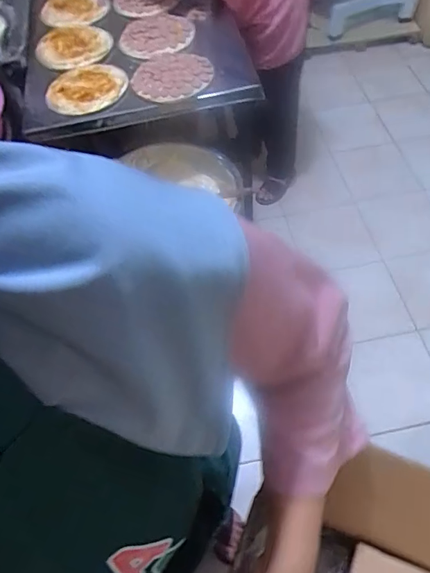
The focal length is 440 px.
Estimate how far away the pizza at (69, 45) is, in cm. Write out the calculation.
Endpoints: (35, 55), (112, 36)
Real size ≈ 22.6 cm
Size in the image = sqrt((112 - 35)^2 + (55 - 36)^2) = 79 px
Distance = focal length * real size / size in the image = 440 * 22.6 / 79 = 125.9 cm
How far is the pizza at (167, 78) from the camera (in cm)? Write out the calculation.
Endpoints: (130, 81), (214, 74)
Real size ≈ 21.6 cm
Size in the image = sqrt((214 - 130)^2 + (81 - 74)^2) = 84 px
Distance = focal length * real size / size in the image = 440 * 21.6 / 84 = 113.1 cm
